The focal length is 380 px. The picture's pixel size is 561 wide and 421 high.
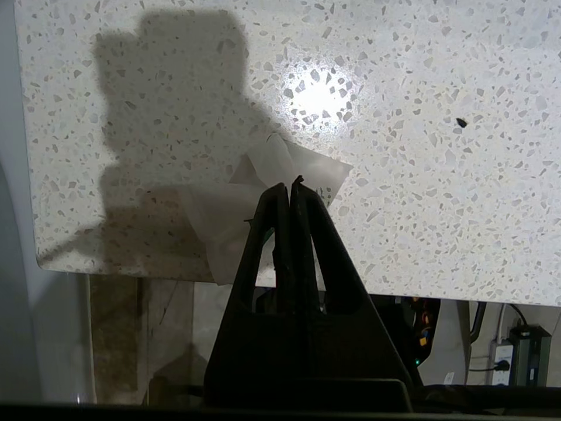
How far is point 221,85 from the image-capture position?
187mm

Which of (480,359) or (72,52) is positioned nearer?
(72,52)

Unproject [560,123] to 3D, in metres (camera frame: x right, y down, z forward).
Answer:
(0.144, -0.045, 0.204)

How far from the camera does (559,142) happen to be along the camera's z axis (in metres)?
0.21

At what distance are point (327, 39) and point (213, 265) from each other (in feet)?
0.41

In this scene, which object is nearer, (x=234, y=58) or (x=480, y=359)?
(x=234, y=58)

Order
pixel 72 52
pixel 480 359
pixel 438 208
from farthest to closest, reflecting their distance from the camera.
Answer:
pixel 480 359 → pixel 438 208 → pixel 72 52

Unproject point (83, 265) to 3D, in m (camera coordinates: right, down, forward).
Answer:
(-0.113, 0.032, 0.210)

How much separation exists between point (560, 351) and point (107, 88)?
1.71 metres

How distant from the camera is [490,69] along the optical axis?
194 mm

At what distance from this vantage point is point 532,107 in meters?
0.20

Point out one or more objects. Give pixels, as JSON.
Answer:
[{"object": "crumpled clear packet", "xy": [226, 214]}]

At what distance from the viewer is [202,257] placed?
0.703 ft

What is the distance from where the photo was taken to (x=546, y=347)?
1.33 meters

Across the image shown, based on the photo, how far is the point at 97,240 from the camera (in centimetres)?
20.6

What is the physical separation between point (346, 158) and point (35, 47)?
0.16 meters

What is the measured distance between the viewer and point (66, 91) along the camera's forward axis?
0.18 meters

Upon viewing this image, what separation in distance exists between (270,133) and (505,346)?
1.50 m
